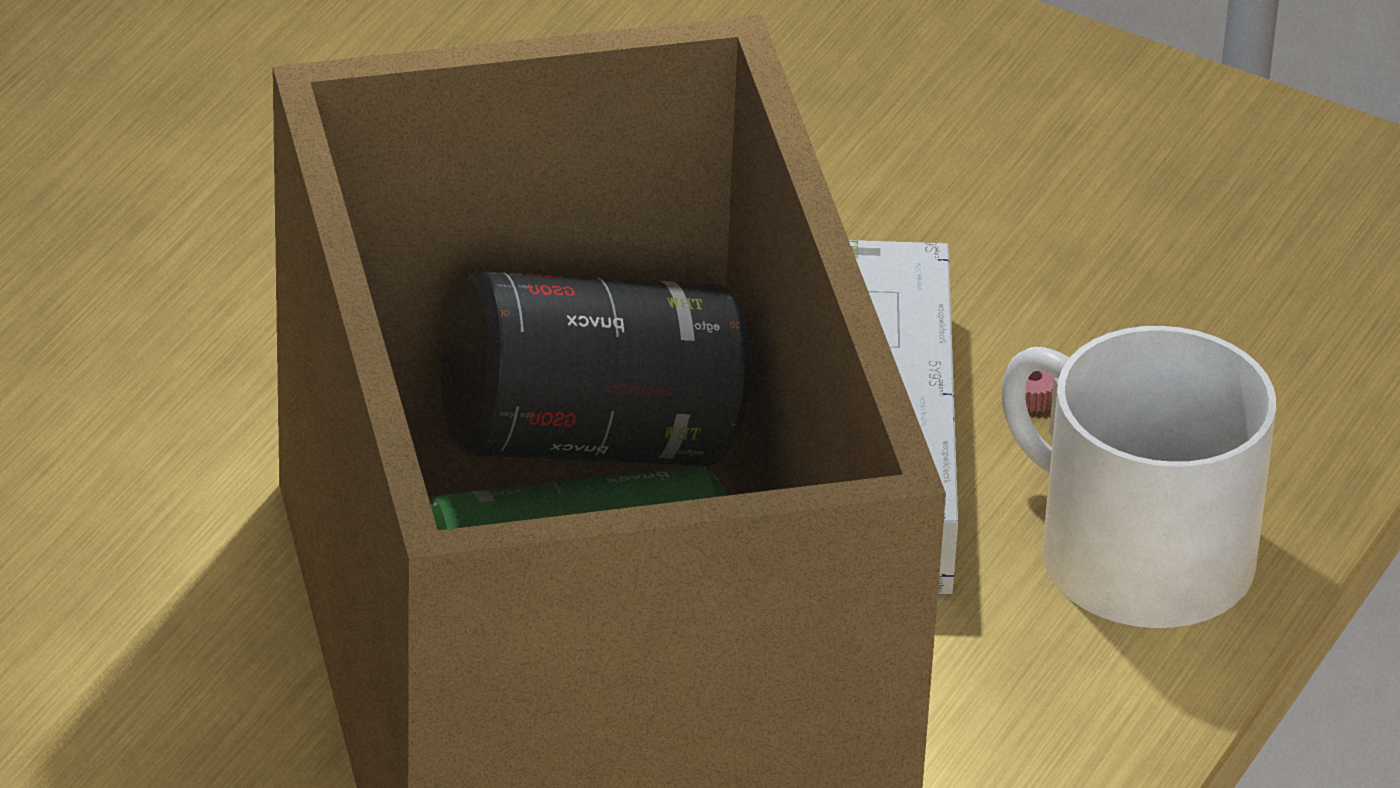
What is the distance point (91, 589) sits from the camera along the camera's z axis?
8.039 feet

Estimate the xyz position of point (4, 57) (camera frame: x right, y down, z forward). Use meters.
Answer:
(-0.319, -0.154, 2.728)

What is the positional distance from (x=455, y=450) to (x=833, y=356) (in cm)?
26.8

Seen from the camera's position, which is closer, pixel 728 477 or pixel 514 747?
pixel 514 747

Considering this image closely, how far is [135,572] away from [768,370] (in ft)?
0.917

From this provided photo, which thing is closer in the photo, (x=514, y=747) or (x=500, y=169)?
(x=514, y=747)

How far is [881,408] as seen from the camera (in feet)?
7.263

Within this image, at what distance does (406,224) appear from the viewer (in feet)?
7.918

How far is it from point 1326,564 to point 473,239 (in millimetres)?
385

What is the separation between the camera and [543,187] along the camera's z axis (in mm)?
2417

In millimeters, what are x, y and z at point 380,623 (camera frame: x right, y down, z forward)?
(-120, 86, 2237)

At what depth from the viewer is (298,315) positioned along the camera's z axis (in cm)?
237.4

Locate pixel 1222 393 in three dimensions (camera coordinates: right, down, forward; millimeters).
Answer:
(217, 0, 2473)

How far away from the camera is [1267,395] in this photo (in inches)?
95.89

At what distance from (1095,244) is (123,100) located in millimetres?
448

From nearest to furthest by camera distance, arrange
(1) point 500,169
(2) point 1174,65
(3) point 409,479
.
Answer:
1. (3) point 409,479
2. (1) point 500,169
3. (2) point 1174,65

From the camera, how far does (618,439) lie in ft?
7.792

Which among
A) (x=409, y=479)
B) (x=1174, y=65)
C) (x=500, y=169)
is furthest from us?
(x=1174, y=65)

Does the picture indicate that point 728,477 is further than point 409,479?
Yes

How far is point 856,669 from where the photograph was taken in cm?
222.6

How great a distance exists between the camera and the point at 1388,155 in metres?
2.706

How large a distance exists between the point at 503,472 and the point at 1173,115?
40.2 cm

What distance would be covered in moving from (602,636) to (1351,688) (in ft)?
4.301
